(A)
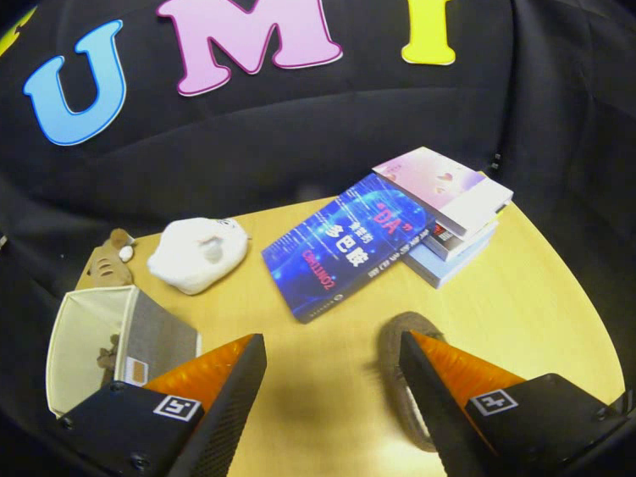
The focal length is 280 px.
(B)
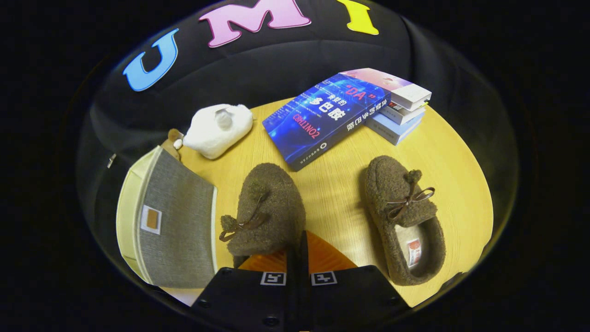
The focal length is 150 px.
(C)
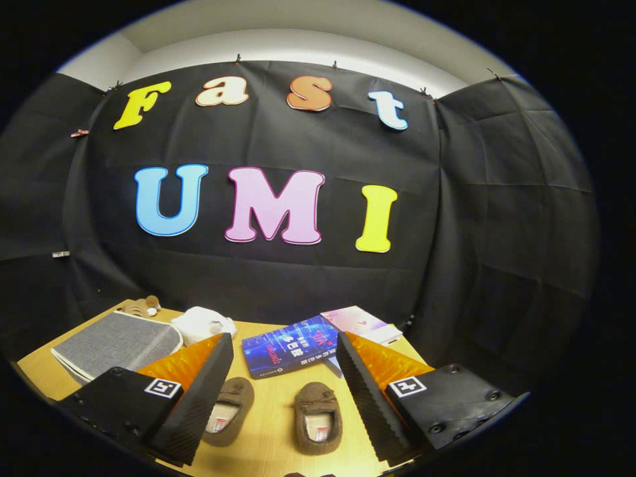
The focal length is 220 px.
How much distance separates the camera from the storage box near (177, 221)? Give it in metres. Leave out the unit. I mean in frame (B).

0.167

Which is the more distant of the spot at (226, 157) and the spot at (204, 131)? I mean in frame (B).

spot at (226, 157)

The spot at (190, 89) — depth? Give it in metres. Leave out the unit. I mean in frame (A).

0.466

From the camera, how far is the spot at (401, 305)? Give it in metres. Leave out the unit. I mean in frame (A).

0.410

